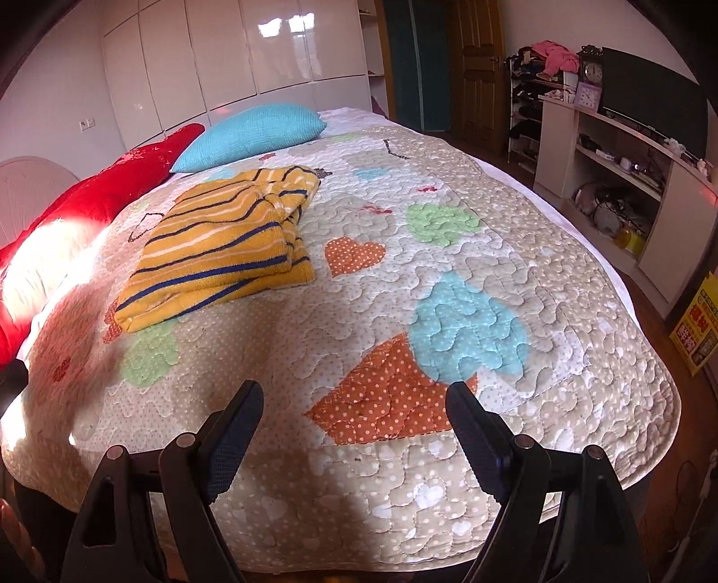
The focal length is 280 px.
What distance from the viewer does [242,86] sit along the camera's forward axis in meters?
1.50

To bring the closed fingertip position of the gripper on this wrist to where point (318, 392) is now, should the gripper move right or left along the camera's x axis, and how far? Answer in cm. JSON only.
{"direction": "left", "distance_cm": 2.4}

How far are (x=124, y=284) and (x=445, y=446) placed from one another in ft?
1.43

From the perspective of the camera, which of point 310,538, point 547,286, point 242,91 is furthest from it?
point 242,91

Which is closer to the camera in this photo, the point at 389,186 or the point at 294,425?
the point at 294,425

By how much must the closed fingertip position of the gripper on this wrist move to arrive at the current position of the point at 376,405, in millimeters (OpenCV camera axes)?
(11, 21, 27)

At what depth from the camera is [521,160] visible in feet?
5.89

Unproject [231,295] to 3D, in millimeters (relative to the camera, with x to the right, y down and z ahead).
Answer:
(-106, -11, 219)

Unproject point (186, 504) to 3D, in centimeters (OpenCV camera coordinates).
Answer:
(-4.1, 4.7, 4.4)

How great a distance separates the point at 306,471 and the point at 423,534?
8.3 centimetres

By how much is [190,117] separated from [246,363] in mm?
2494

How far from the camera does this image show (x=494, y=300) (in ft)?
0.64

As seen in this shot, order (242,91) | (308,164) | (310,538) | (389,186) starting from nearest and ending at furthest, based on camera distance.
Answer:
(310,538), (389,186), (308,164), (242,91)

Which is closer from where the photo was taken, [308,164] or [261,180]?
[261,180]

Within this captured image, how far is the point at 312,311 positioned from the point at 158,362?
142 millimetres

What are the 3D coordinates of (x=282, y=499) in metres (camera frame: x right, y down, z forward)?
(-0.045, 0.116, 0.134)

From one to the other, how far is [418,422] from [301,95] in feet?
7.84

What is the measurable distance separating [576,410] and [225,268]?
0.28m

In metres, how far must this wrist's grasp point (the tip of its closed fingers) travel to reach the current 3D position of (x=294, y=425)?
0.06

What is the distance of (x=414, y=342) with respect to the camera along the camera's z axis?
6.98 inches

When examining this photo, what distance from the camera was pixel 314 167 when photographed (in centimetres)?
46.7

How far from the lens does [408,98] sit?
8.416 feet

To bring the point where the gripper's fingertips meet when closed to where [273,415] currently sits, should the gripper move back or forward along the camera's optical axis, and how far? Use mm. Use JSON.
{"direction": "forward", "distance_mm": 29}

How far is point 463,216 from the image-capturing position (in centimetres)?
27.8

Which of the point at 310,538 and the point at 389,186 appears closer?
the point at 310,538

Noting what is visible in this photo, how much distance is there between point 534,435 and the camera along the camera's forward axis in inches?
5.18

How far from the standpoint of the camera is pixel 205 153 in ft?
1.87
